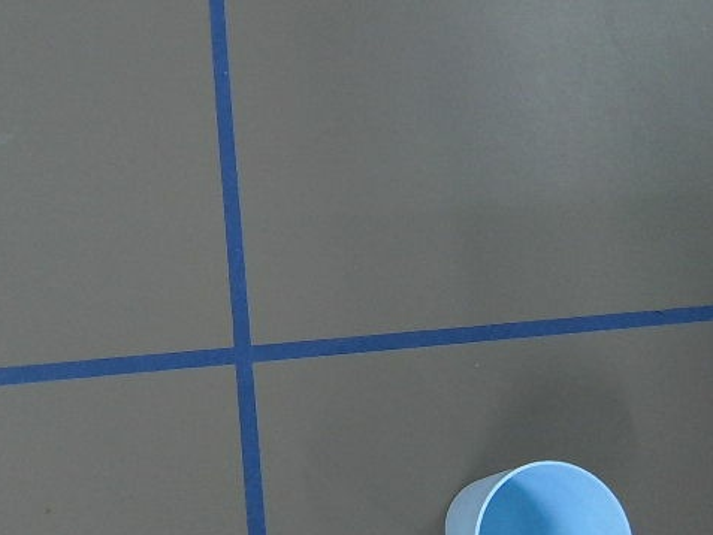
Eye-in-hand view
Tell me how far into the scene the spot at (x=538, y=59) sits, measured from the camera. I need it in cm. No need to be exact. The spot at (x=538, y=59) sits about 50 centimeters away.
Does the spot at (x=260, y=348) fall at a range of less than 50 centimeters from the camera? yes
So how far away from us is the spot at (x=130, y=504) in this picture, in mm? The depth is 374 millimeters.
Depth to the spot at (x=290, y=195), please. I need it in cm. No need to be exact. It's roughly 44 centimeters from the lens.
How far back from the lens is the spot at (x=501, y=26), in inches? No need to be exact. The depth is 20 inches.
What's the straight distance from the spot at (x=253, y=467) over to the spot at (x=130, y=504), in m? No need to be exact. Roughly 0.07 meters in a straight line.
